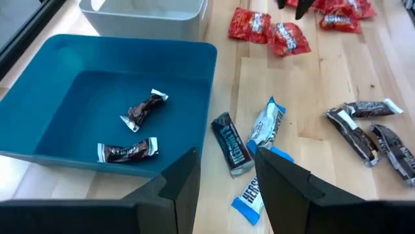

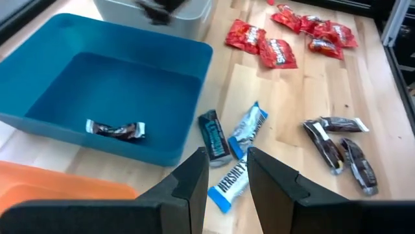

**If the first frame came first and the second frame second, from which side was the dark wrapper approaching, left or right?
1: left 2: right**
1

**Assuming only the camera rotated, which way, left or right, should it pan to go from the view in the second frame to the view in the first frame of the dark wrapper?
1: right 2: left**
1

